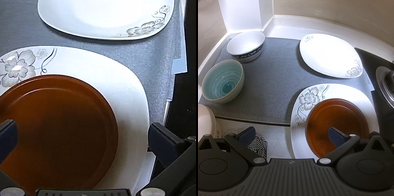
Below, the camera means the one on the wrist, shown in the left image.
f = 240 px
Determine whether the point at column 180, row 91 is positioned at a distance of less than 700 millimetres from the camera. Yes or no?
Yes.
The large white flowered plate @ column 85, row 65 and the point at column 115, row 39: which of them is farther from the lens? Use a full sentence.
Between the large white flowered plate @ column 85, row 65 and the point at column 115, row 39, the more distant from the lens is the point at column 115, row 39.
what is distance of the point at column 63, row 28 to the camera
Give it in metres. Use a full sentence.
Seen from the camera, the point at column 63, row 28 lies at a depth of 0.33 metres.
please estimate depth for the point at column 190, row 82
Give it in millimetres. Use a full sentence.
Seen from the camera, the point at column 190, row 82 lies at a depth of 294 millimetres.
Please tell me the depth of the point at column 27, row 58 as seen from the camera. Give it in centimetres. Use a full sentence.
Along the camera's viewing axis, the point at column 27, row 58 is 28 centimetres out.
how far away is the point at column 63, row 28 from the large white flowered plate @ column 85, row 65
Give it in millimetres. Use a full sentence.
The Euclidean distance from the large white flowered plate @ column 85, row 65 to the point at column 63, row 28 measures 95 millimetres.
